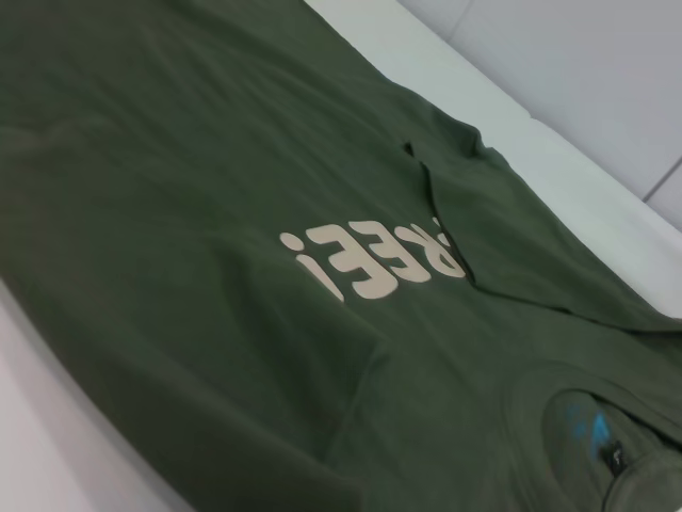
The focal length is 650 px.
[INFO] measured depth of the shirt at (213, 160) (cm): 36.3
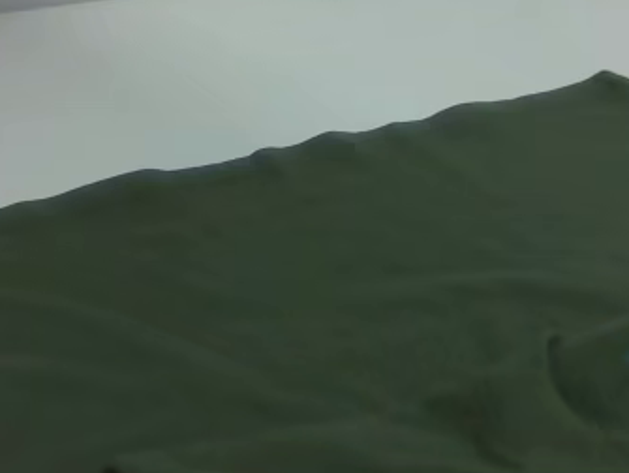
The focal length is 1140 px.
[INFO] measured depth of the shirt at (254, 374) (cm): 40.3
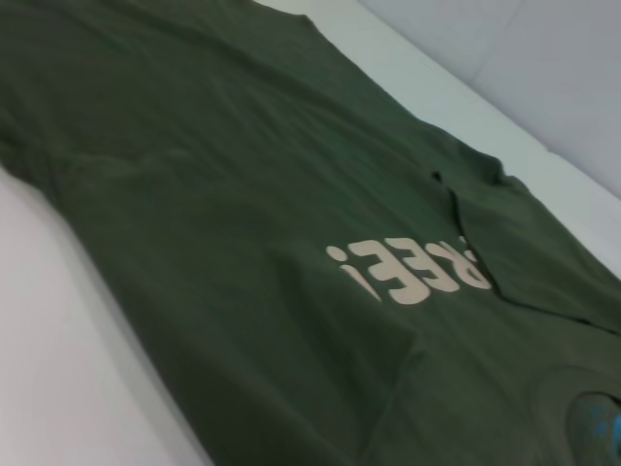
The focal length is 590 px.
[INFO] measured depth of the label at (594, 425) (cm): 32.7
